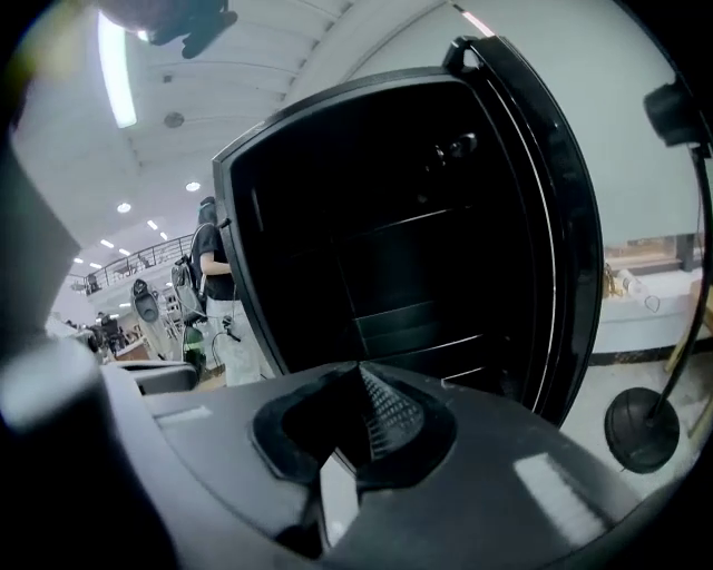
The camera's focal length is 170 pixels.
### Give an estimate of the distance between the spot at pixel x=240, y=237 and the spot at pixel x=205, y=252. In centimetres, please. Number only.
105.0

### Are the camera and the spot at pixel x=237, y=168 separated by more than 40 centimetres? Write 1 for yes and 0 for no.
0

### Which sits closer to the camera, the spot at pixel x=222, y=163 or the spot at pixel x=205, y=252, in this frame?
spot at pixel x=222, y=163

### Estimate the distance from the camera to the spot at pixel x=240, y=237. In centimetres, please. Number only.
18.2

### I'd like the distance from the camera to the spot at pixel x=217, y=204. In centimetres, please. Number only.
17.5

